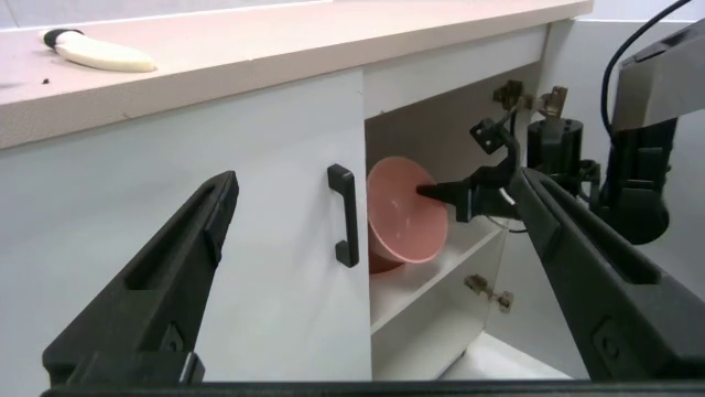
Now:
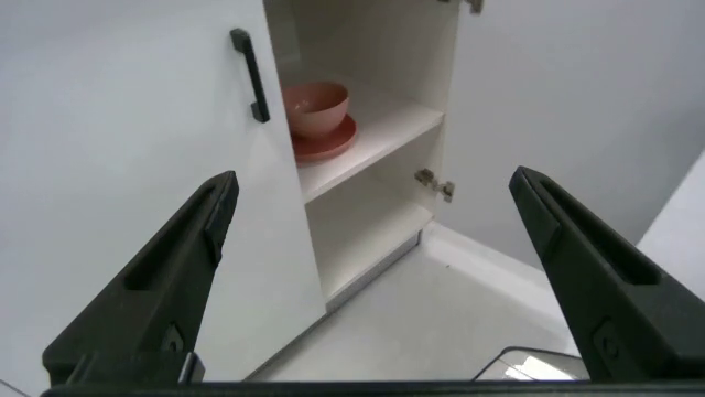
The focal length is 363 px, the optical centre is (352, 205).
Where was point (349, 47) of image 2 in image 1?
[392, 146]
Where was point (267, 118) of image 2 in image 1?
[355, 262]
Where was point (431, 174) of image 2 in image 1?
[484, 281]
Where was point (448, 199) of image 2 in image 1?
[505, 310]
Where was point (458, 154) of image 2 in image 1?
[520, 264]
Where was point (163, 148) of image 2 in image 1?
[238, 316]
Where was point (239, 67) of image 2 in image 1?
[331, 206]
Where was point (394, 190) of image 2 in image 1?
[437, 294]
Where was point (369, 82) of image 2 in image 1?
hidden
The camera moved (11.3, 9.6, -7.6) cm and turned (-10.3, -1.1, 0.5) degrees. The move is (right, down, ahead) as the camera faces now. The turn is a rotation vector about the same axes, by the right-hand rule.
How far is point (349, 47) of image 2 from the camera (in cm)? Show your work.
Match in image 1: (392, 146)
Lens distortion: small
Corrected for the turn = (392, 146) rotated by (10.3, 1.1, -0.5) degrees = (400, 76)
Parallax in x = 400 - 349 = 51 px
Pixels from centre = 400 - 352 = 48 px
Depth = (focal length · move right - pixels from centre · move ahead) / parallax = (363 · 11.3 - 48 · (-7.6)) / 51 = (4101.9 - (-364.8)) / 51 = 4466.7 / 51 = 87.6 cm
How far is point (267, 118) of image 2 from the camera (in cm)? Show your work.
Match in image 1: (355, 262)
Lens distortion: small
Corrected for the turn = (355, 262) rotated by (10.3, 1.1, -0.5) degrees = (362, 196)
Parallax in x = 362 - 267 = 95 px
Pixels from centre = 362 - 352 = 10 px
Depth = (focal length · move right - pixels from centre · move ahead) / parallax = (363 · 11.3 - 10 · (-7.6)) / 95 = (4101.9 - (-76)) / 95 = 4177.9 / 95 = 44.0 cm
